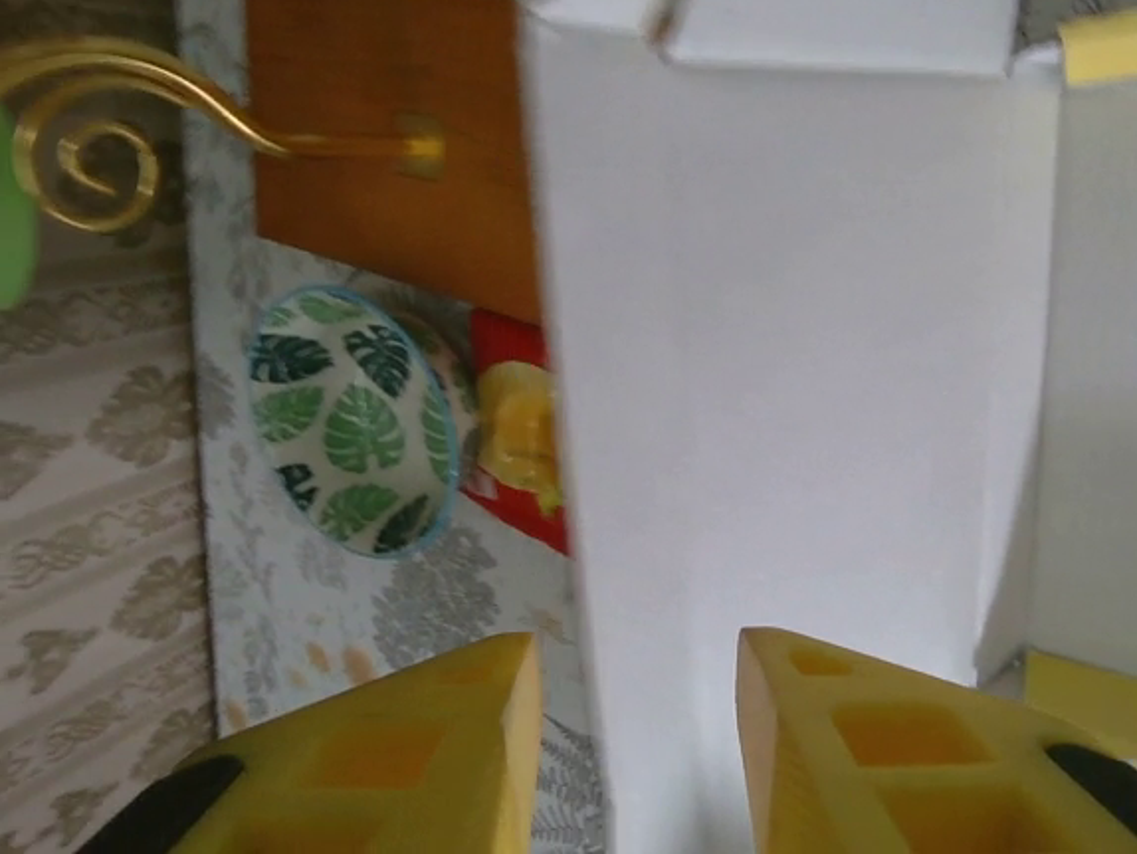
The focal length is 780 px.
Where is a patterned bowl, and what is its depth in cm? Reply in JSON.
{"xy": [351, 409], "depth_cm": 38.0}
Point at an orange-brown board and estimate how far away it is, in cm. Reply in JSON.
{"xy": [351, 56], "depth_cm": 32.0}
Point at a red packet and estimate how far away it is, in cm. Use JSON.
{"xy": [514, 482], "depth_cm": 34.1}
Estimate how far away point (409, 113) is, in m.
0.31
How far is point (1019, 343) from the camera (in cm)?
23.7
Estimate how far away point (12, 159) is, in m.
0.20
